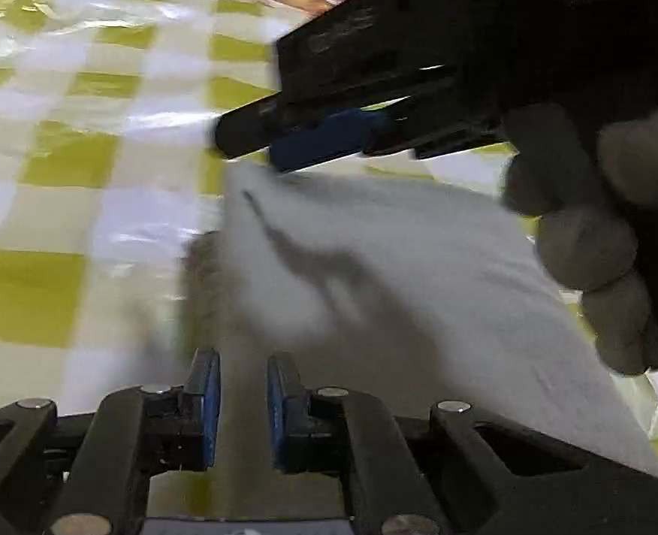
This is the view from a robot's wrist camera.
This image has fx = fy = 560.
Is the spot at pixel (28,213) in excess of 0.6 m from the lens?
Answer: Nope.
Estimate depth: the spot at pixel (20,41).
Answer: Approx. 41.2 cm.
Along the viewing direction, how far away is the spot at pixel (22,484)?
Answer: Approx. 6.8 cm.
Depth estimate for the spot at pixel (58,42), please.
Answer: Approx. 43.3 cm.
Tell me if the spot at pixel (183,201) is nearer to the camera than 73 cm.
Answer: Yep.
